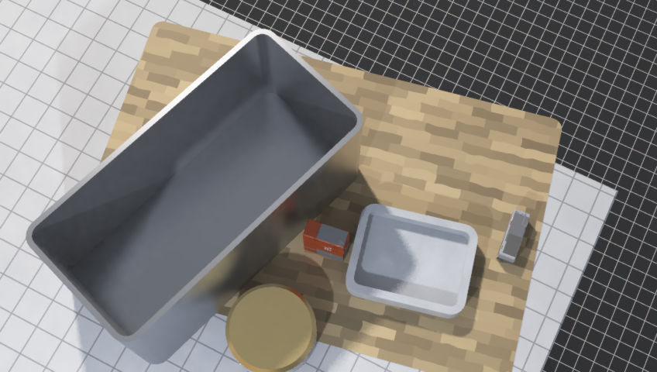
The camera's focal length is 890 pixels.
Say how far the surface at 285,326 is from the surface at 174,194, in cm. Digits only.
18.3

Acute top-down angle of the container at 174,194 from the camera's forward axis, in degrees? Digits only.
45

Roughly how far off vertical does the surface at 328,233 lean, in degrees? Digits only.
90

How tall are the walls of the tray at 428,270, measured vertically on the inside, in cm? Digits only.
1.3

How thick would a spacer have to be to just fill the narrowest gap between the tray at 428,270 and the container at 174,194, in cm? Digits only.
3.2

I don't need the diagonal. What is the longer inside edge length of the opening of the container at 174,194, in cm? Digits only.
27.6

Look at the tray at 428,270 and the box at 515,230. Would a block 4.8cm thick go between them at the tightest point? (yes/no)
no

